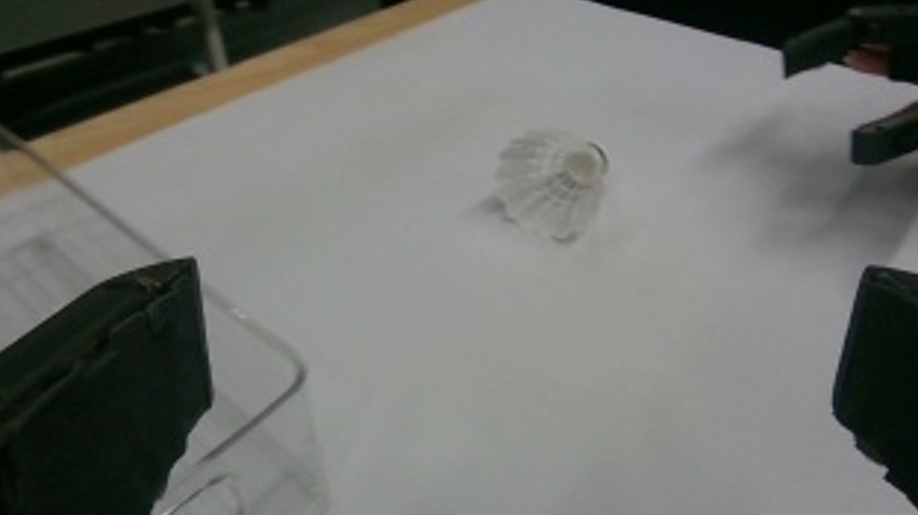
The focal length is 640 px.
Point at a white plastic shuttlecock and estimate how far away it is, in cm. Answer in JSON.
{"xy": [551, 172], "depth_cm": 38.0}
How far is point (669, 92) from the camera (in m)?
0.515
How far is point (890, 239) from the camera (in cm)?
37.2
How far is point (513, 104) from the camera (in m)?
0.492
